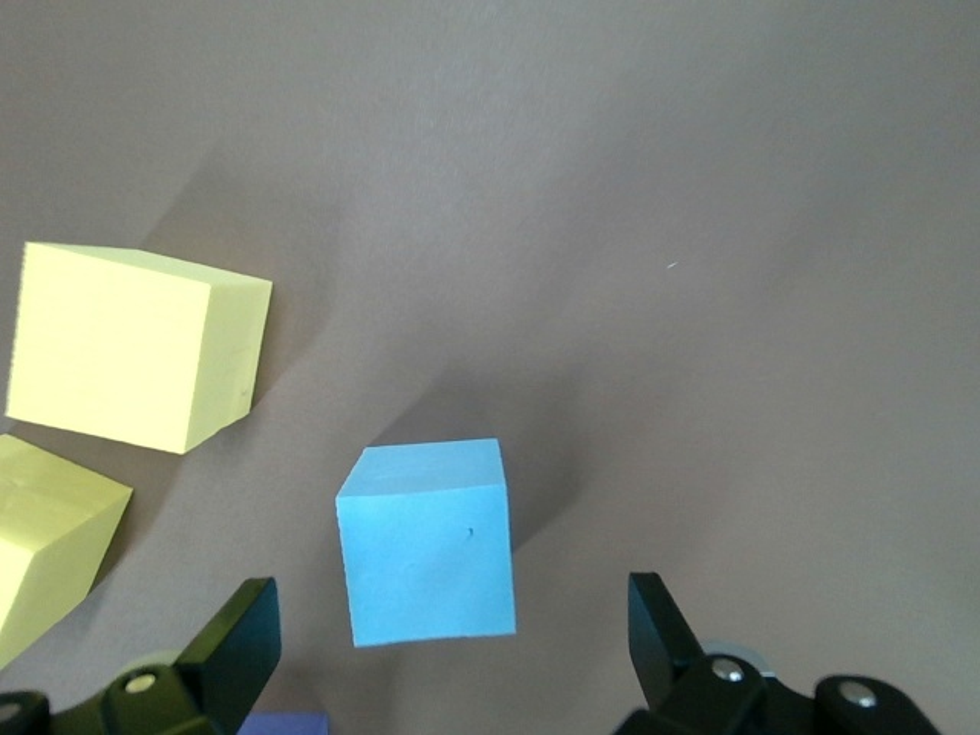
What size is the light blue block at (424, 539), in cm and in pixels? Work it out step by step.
Physical span ≈ 7.6 cm
Opposite edges: (417, 445), (433, 637)
Span in pixels = sqrt((433 - 417)^2 + (637 - 445)^2) = 193 px
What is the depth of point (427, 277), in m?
0.251
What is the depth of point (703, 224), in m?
0.251
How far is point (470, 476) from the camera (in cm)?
21.8
